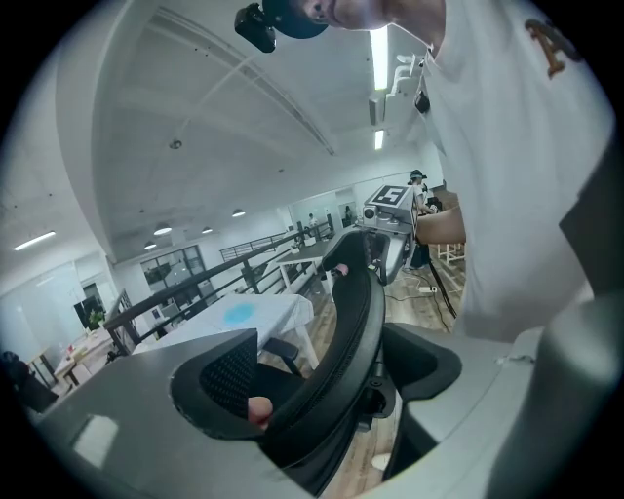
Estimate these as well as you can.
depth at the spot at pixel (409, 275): 215.7cm.
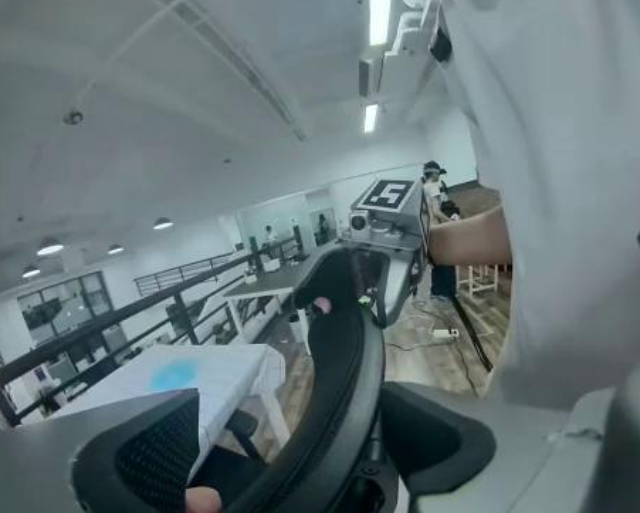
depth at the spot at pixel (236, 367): 72.2cm.
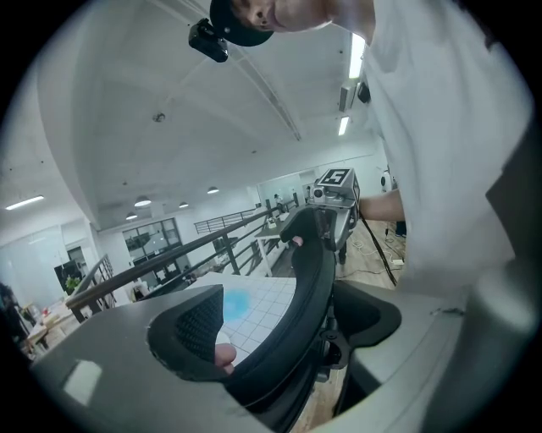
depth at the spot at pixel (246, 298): 61.4cm.
